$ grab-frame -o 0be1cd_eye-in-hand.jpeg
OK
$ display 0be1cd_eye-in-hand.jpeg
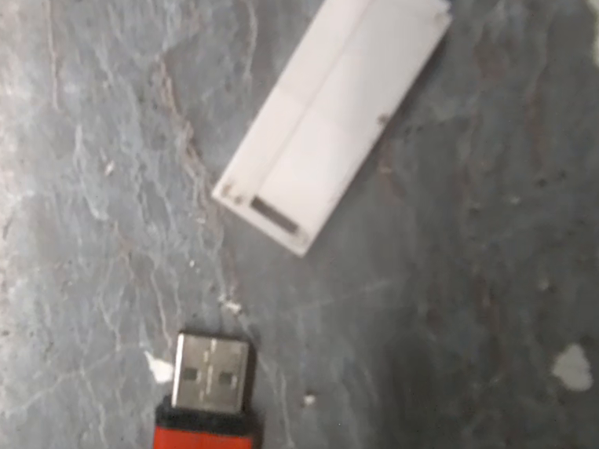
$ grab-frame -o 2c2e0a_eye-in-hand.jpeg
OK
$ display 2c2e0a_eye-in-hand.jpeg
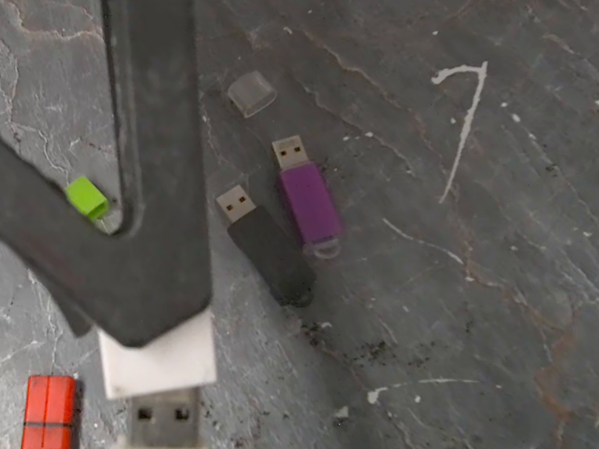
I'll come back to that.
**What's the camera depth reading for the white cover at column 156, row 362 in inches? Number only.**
3.0

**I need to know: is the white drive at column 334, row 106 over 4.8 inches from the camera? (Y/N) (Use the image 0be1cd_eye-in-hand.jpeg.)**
N

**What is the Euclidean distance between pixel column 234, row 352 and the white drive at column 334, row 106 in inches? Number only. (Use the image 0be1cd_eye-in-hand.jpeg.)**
1.6

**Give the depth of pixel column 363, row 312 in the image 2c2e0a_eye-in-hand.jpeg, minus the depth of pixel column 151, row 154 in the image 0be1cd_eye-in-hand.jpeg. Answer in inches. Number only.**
4.8

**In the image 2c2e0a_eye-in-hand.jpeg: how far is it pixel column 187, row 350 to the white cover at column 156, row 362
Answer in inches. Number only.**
0.2

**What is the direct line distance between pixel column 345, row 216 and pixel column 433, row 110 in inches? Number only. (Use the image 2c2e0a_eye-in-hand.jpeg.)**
2.5

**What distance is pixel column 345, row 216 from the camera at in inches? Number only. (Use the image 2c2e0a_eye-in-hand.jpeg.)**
9.0

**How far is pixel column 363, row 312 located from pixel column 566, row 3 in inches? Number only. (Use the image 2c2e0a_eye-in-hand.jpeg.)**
6.8

